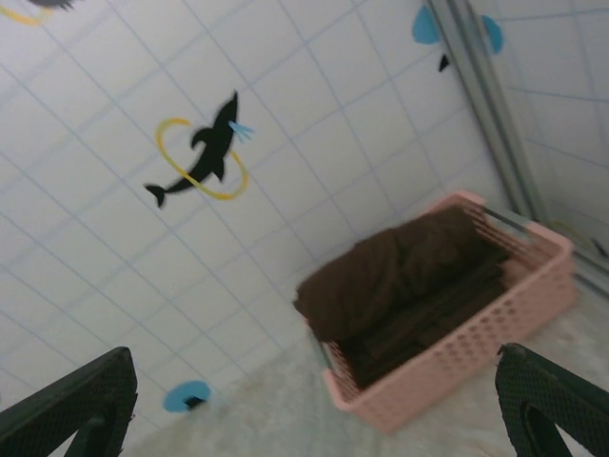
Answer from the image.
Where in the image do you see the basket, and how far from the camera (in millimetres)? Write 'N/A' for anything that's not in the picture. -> (476, 367), 417 mm
